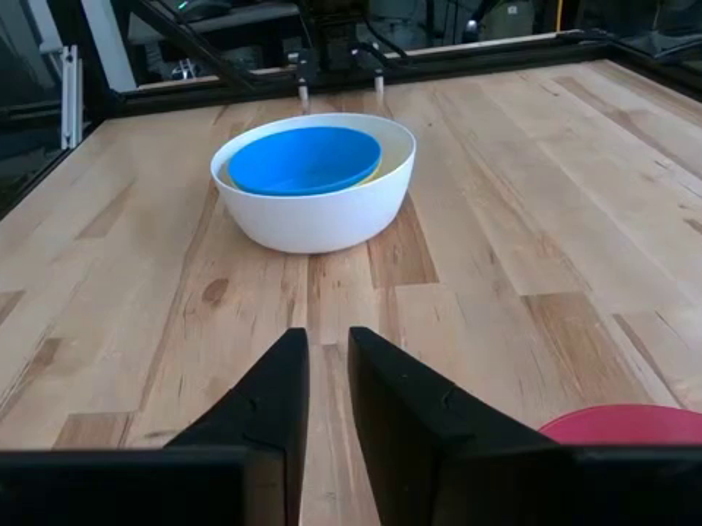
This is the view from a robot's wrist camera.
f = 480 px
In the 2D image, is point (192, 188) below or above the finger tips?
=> Above.
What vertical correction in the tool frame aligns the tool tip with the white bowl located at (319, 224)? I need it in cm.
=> 3.2 cm down.
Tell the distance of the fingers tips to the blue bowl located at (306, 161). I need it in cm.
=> 32.6 cm.
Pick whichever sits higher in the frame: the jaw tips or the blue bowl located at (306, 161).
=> The blue bowl located at (306, 161).
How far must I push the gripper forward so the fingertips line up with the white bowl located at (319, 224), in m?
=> 0.217 m.
